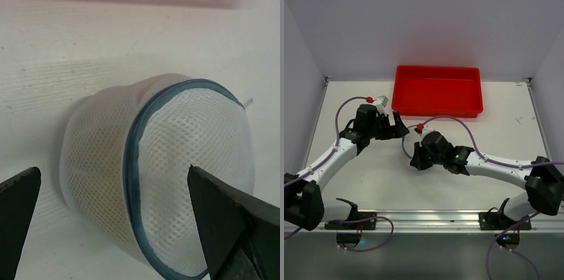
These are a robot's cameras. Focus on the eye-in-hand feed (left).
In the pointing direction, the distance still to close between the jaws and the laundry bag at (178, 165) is 16 mm.
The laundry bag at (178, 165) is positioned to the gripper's right.
